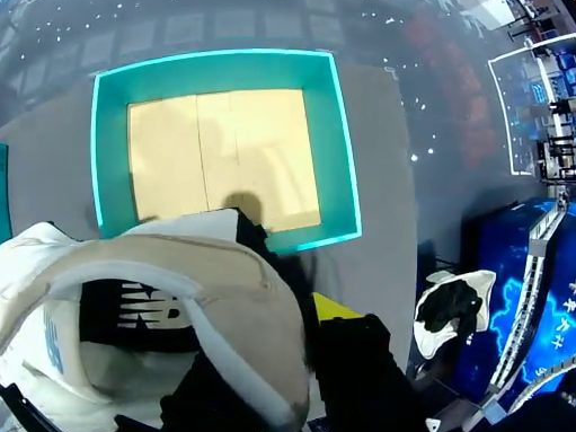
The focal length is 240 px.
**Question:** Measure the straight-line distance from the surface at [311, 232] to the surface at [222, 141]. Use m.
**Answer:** About 0.228 m

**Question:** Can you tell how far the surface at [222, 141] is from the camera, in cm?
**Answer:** About 41.0 cm

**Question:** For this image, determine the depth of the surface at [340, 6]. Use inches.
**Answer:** About 50.8 in

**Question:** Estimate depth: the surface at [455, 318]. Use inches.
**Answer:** About 46.4 in

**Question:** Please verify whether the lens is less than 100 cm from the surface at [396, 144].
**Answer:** Yes

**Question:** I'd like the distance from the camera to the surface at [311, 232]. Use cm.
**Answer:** About 39.9 cm

